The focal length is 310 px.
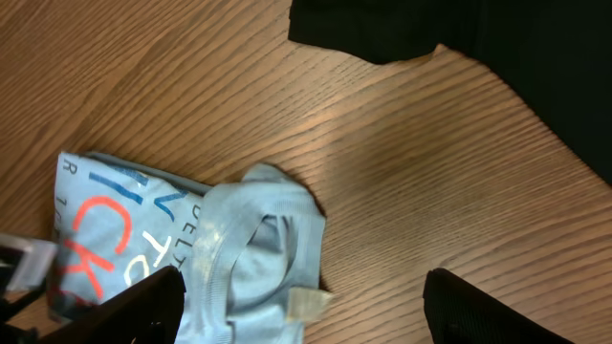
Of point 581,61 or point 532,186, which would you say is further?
point 532,186

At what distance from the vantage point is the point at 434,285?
88 millimetres

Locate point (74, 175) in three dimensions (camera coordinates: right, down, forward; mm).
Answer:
(-218, 4, 293)

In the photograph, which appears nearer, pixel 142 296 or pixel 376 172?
pixel 142 296

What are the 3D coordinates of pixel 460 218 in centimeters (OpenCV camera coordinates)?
(13.1, 4.0, 25.7)

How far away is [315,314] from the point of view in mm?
296

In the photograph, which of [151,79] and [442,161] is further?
[151,79]

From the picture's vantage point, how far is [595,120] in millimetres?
219

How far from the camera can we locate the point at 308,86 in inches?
10.09

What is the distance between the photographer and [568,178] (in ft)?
0.770

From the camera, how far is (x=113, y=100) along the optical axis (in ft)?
0.960

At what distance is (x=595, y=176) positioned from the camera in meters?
0.231

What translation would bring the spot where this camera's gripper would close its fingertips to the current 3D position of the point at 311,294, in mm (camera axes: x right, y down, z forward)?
(8, 79, 190)

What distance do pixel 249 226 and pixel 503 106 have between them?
0.727 feet

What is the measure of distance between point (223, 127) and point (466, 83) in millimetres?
202

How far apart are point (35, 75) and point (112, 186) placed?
140 millimetres

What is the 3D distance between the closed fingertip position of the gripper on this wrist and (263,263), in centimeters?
18.2

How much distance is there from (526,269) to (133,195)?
0.348 meters

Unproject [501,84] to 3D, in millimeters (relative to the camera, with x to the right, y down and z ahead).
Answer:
(148, -64, 229)

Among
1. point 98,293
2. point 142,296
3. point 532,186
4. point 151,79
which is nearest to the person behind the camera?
point 142,296

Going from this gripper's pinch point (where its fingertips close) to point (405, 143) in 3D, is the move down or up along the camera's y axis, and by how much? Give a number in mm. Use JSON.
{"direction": "up", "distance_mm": 57}

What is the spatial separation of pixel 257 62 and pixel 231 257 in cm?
16.7

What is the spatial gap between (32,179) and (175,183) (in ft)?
0.581

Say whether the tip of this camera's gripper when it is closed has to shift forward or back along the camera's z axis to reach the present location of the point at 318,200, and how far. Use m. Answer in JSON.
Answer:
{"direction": "forward", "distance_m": 0.181}

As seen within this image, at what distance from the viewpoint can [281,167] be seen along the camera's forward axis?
276 mm

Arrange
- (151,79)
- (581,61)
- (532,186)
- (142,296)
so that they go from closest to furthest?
(142,296) → (581,61) → (532,186) → (151,79)

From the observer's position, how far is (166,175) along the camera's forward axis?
0.297 m
